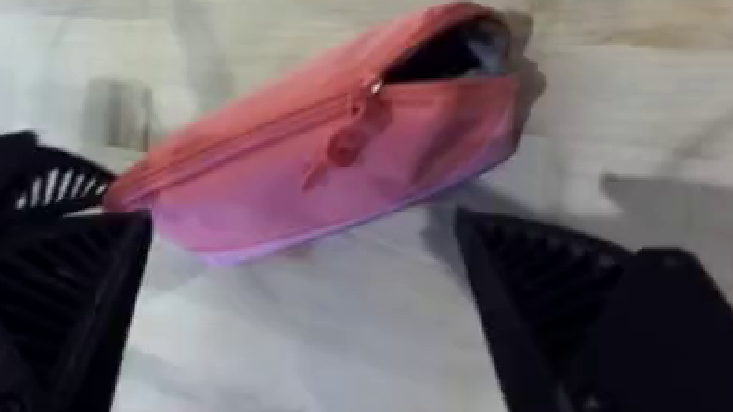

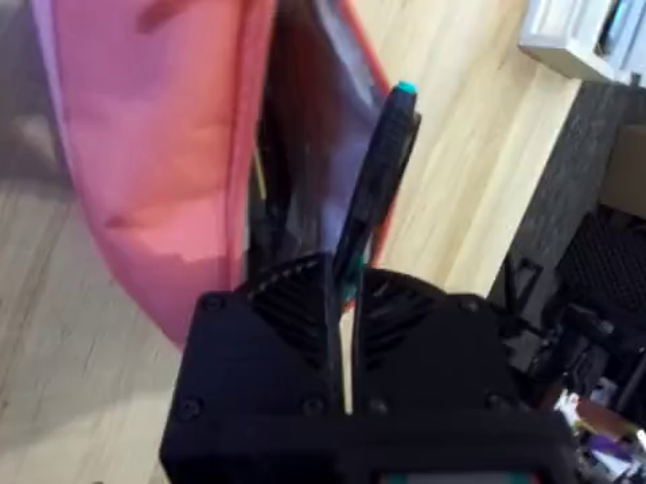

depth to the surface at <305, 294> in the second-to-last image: 405 mm
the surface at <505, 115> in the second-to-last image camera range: 315 mm
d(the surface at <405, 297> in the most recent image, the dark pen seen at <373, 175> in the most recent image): 45 mm
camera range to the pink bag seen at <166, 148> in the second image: 169 mm
